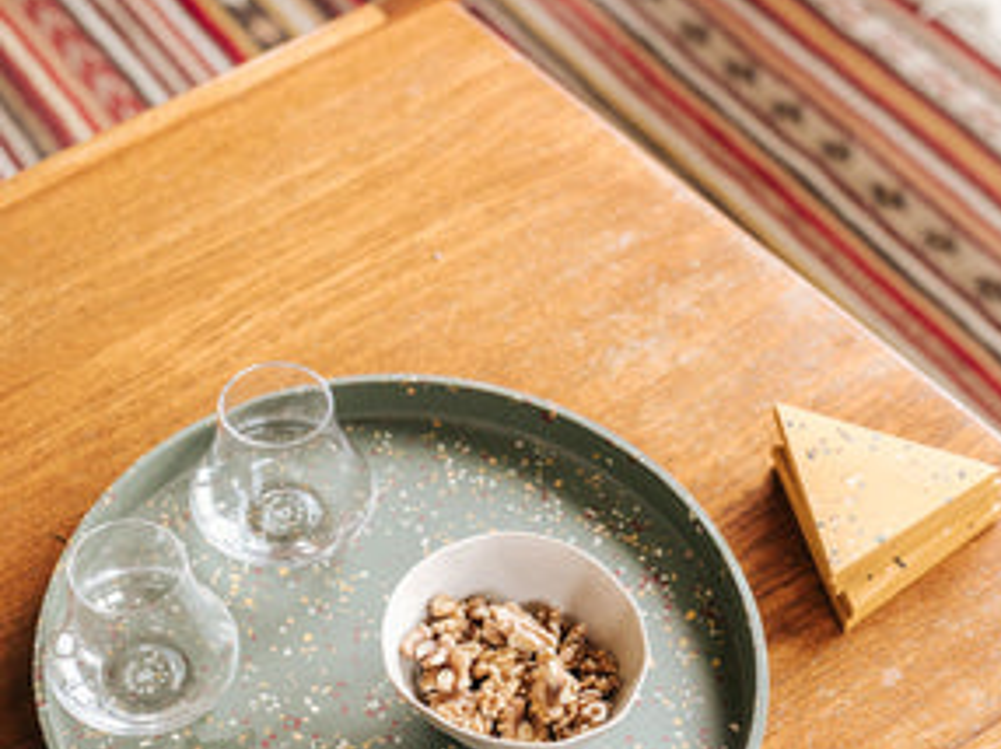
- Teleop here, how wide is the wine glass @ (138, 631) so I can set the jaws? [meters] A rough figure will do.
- ~0.1 metres.
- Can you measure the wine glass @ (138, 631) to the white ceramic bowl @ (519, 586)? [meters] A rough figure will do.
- ~0.2 metres.
